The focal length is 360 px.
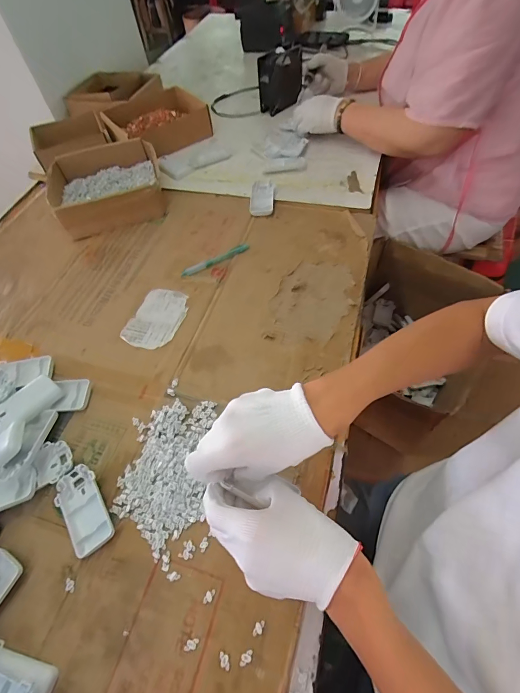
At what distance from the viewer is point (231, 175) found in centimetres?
76.5

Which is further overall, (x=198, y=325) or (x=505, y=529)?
(x=198, y=325)

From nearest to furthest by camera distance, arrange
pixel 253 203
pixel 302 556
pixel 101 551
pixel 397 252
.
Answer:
1. pixel 302 556
2. pixel 101 551
3. pixel 253 203
4. pixel 397 252

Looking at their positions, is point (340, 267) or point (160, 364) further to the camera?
point (340, 267)

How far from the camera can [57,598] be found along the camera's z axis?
375 mm

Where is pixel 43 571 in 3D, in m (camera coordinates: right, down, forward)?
(-0.233, 0.243, 0.391)

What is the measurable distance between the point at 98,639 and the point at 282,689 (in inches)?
7.11

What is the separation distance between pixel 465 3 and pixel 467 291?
1.601 feet

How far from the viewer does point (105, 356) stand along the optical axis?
541mm

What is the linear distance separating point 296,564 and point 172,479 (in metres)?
0.19

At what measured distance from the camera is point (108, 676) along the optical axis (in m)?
0.34

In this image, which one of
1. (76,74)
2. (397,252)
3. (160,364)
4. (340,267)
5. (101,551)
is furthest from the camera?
(76,74)

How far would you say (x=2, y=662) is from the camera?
0.33 meters

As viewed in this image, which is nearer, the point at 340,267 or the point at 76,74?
the point at 340,267

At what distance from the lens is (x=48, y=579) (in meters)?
0.39

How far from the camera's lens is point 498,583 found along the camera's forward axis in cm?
30.7

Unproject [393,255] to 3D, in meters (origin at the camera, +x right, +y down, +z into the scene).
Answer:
(0.310, -0.211, 0.838)

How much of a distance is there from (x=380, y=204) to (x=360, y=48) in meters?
0.60

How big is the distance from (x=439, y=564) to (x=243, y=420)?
0.28m

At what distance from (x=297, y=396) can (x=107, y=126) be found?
85.9 cm

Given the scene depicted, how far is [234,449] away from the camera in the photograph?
11.93 inches

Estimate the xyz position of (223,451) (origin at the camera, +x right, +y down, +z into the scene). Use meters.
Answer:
(-0.030, 0.088, 0.303)

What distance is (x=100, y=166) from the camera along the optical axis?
779 millimetres
